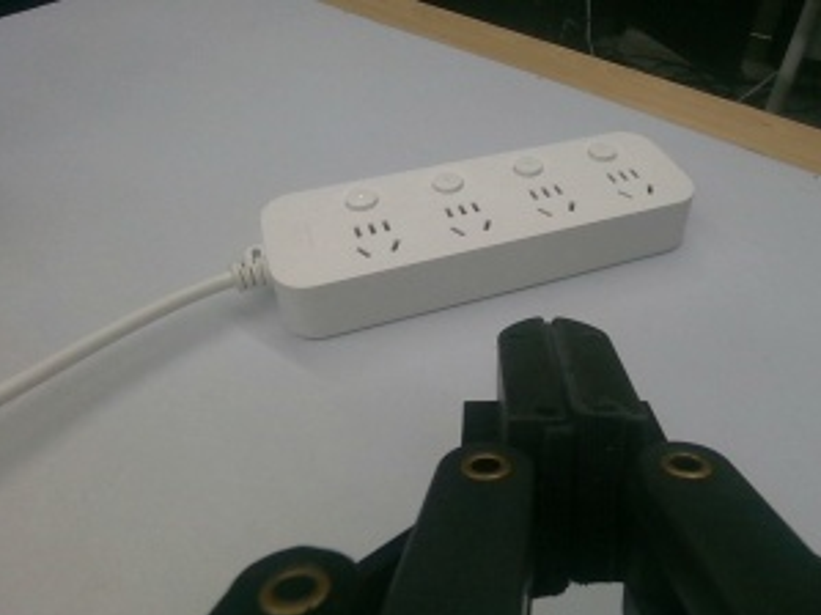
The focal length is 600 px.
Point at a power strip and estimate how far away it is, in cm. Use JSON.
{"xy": [479, 231], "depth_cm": 26.7}
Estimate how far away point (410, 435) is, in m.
0.23
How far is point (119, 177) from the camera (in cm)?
34.3
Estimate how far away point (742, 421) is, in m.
0.24
